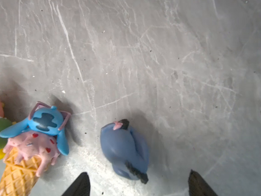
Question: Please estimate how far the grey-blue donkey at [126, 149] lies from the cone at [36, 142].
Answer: 7.2 cm

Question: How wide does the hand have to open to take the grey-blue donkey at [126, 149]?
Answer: 3.2 cm

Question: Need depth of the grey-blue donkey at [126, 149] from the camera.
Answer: 11.4 cm

